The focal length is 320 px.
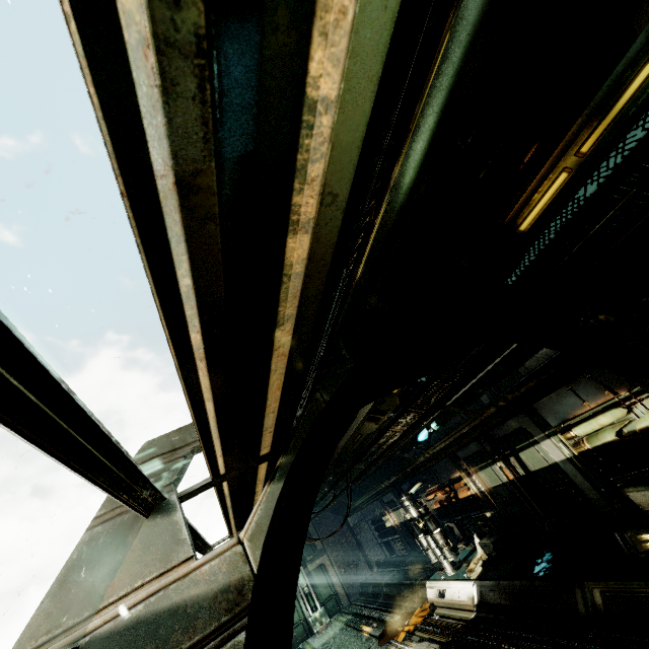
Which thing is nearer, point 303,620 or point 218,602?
point 218,602

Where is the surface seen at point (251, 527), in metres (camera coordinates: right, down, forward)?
(-0.47, 1.31, 2.09)

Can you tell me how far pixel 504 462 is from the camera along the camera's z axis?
8570 mm

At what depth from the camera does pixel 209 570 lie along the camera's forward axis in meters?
1.92

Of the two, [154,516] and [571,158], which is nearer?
[154,516]

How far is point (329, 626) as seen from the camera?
14734mm

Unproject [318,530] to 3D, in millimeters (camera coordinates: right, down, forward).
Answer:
(-305, 11278, 17734)

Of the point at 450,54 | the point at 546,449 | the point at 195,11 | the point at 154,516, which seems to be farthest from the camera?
the point at 546,449

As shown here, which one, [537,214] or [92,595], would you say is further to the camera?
[537,214]

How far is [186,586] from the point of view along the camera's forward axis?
6.08ft

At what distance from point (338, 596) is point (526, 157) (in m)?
20.2

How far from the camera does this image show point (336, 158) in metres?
0.78

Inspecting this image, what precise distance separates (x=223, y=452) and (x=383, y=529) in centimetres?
1846

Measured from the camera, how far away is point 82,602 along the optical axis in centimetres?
174

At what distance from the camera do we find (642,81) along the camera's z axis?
229 centimetres

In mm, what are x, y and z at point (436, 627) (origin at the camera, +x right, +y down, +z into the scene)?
(2951, 7973, 8547)

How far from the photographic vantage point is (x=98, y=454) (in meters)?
1.25

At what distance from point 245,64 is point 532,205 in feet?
10.9

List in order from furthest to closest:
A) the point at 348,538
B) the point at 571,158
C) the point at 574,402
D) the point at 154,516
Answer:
the point at 348,538, the point at 574,402, the point at 571,158, the point at 154,516

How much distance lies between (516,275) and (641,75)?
191 centimetres

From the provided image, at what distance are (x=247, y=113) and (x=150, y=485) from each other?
1.89 m

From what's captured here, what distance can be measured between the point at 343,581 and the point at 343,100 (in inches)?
824

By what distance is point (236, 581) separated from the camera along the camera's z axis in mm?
1910
